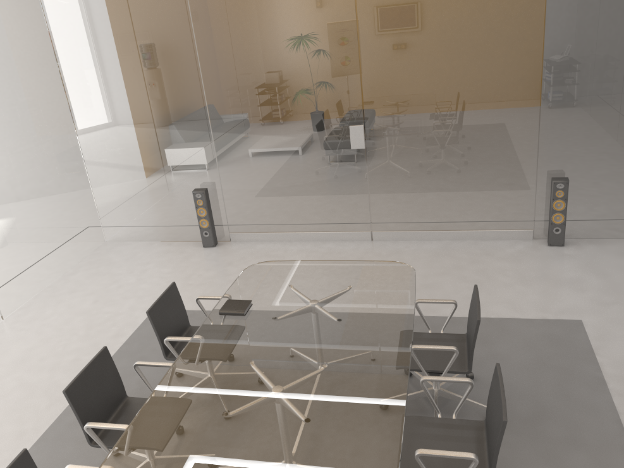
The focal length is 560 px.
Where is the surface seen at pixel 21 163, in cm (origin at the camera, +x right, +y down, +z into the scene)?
(-300, -73, 580)

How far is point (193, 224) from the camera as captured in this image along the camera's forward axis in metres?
6.79

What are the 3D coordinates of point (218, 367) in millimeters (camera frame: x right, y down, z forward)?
(-535, 762, 3212)

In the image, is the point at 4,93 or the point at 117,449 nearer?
the point at 117,449

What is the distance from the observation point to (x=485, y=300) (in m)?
4.94

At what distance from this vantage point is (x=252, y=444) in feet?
8.60

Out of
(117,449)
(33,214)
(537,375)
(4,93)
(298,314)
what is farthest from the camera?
(33,214)

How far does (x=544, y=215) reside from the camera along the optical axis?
5.82 meters

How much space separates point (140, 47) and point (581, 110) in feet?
14.9

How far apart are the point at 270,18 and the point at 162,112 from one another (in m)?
1.64

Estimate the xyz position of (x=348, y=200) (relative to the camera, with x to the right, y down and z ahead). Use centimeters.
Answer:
(40, -37, 621)

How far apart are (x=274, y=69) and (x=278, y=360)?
140 inches

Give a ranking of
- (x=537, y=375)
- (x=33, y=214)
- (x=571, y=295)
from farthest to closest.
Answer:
(x=33, y=214), (x=571, y=295), (x=537, y=375)

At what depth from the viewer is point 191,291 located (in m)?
5.69

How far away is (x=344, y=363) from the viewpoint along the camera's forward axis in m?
3.11

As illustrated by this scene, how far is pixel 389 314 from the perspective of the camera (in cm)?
354

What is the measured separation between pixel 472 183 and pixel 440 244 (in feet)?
2.43

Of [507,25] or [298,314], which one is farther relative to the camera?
[507,25]

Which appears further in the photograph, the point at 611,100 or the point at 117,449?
the point at 611,100

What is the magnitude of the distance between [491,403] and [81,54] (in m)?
5.61

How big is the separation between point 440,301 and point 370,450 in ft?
4.86

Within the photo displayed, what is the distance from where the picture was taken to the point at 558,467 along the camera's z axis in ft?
10.5

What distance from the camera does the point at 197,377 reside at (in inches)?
124
